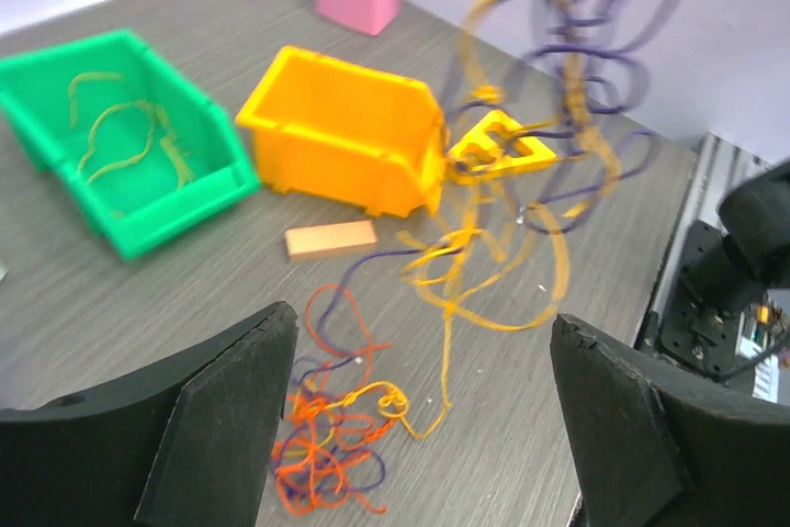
distance, fingertips to the orange bin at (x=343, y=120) - 39.6 cm.
lateral correction for the small wooden block - Left.
the small wooden block ahead of fingertips along the gripper's pointing direction - 20.4 cm.
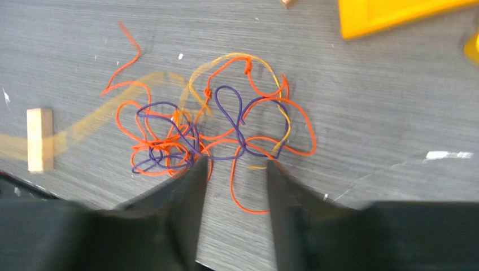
distance, fingertips to the small wooden block at (x=39, y=115) - 28.0 cm.
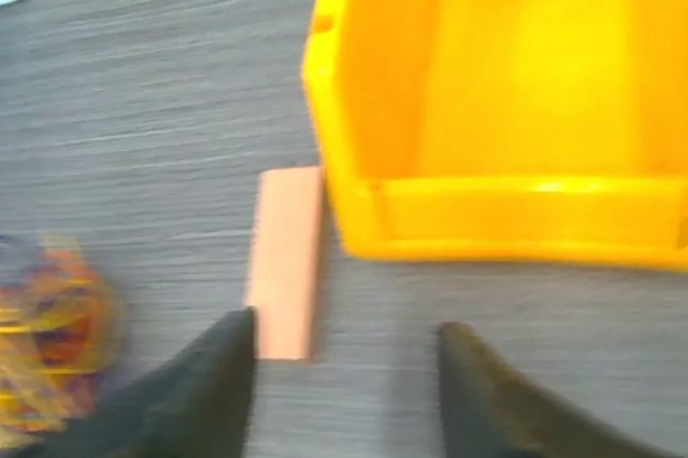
distance, fingertips to the small wooden block - 11.4 cm.
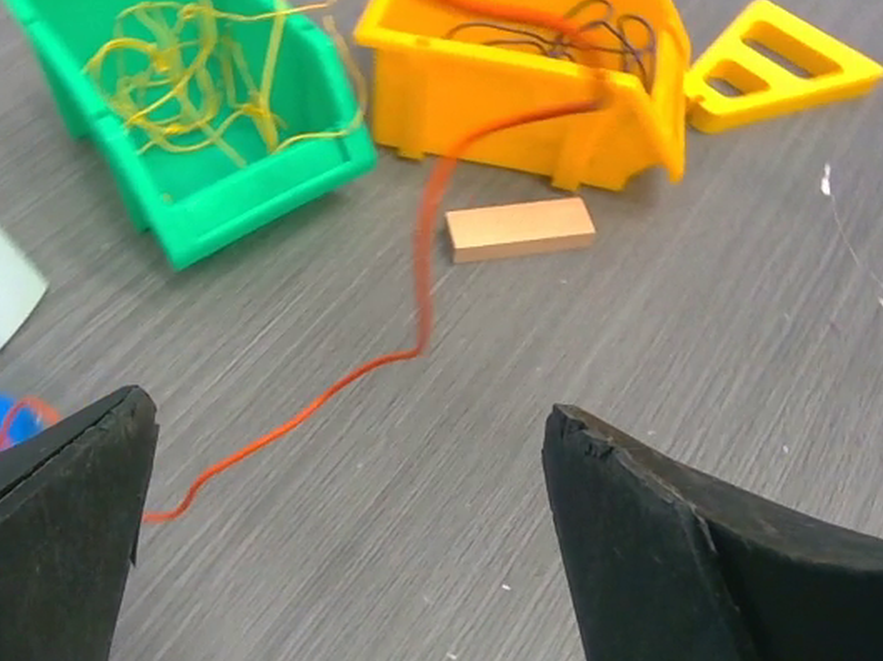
distance, fingertips to the yellow bin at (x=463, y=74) - 26.8 cm.
